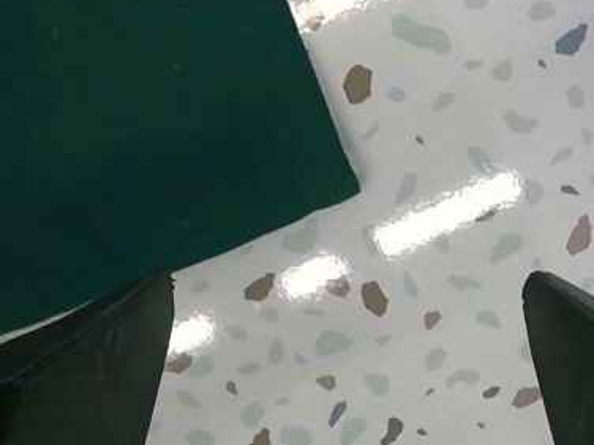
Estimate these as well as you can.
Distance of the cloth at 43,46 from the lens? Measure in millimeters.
297mm
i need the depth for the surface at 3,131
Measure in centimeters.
30.6cm
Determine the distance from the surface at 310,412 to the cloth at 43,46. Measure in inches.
9.0in
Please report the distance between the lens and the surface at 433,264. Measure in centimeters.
32.6cm
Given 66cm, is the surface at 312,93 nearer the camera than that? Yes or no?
yes
